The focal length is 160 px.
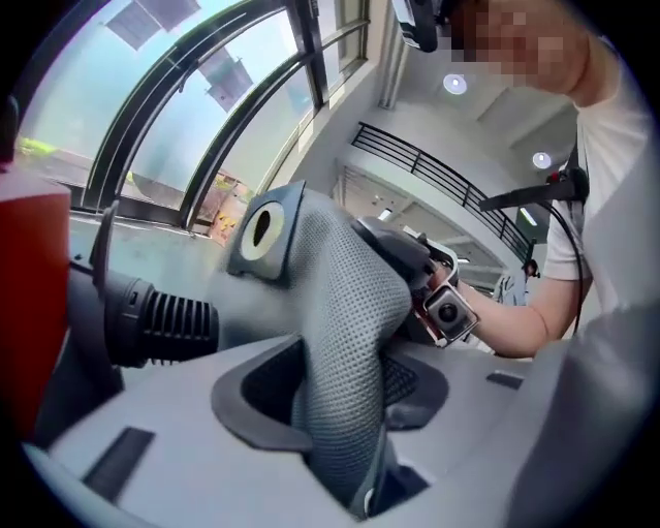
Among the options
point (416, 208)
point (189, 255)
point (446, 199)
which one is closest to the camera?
point (189, 255)

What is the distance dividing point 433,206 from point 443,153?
5.331 ft

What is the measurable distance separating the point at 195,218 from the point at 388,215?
495.9 centimetres

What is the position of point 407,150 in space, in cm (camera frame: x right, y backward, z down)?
(188.6, -305.1, -276.8)

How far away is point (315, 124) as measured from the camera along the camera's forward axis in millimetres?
2001

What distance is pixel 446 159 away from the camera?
2.90 meters

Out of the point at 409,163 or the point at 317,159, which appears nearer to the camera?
the point at 317,159

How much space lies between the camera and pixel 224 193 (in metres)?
1.34

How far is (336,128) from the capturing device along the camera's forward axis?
2359 millimetres

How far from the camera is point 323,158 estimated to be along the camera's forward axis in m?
2.62

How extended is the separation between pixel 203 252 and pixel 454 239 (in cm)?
509.5

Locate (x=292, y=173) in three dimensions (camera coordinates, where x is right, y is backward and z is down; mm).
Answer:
(-537, -2033, -1330)

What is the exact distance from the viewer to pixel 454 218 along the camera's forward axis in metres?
2.85

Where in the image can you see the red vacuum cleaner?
[25, 301]

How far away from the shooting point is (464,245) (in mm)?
3460

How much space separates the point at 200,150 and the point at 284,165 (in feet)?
4.32

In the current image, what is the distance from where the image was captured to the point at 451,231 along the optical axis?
132.55 inches

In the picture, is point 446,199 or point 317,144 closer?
point 317,144
